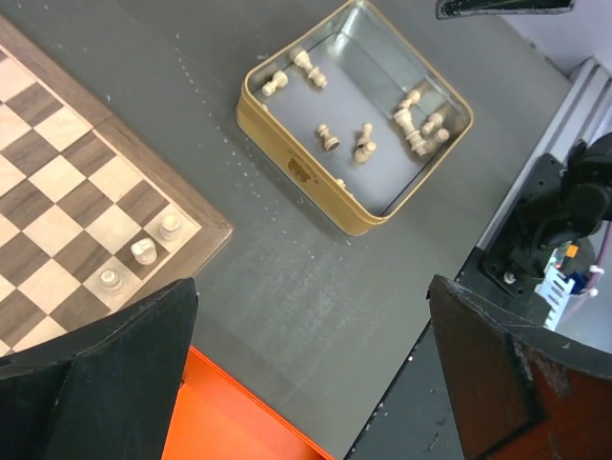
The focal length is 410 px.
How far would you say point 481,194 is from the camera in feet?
1.58

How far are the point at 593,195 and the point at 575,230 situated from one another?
52mm

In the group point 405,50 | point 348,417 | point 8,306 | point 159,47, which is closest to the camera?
point 8,306

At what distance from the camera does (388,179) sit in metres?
0.44

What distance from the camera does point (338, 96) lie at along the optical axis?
1.482 feet

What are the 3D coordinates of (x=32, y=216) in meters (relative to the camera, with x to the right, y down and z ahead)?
(-0.208, -0.010, 0.311)

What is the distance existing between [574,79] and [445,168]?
298 millimetres

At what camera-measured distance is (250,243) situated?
38.3cm

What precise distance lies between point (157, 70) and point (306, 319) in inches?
11.00

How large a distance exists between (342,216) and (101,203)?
0.21 m

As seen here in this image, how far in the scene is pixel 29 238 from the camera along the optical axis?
0.31m

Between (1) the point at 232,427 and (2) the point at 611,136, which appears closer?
(1) the point at 232,427

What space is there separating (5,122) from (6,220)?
0.264 feet

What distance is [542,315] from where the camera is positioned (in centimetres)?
45.5

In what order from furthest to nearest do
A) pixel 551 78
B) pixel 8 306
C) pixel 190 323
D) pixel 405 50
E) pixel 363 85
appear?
1. pixel 551 78
2. pixel 363 85
3. pixel 405 50
4. pixel 8 306
5. pixel 190 323

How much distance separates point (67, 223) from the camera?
31.7 centimetres

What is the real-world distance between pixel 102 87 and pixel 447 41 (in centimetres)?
41.6

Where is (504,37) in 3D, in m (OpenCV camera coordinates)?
(0.275, -0.267, 0.566)

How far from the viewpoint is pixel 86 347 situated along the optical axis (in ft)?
0.28

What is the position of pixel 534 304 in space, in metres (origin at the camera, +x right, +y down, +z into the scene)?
(0.257, 0.084, 0.455)

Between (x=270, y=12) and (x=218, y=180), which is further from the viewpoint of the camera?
(x=270, y=12)

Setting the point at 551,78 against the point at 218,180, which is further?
the point at 551,78

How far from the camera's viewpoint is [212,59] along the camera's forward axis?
1.382ft
